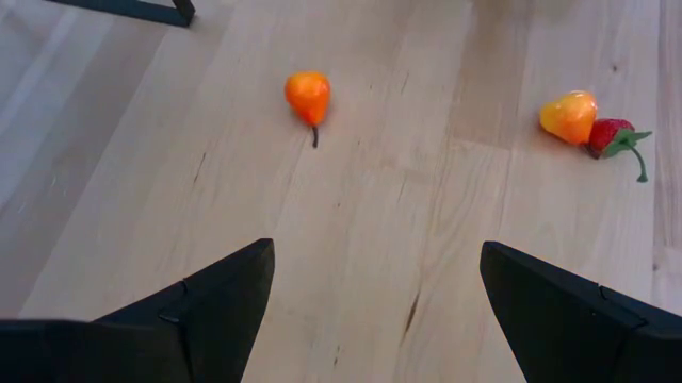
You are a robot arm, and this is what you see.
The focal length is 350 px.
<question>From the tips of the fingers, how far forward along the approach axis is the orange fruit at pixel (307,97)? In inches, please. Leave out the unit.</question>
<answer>5.5</answer>
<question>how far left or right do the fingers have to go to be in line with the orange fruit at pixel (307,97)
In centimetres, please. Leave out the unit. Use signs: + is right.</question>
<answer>-3.5</answer>
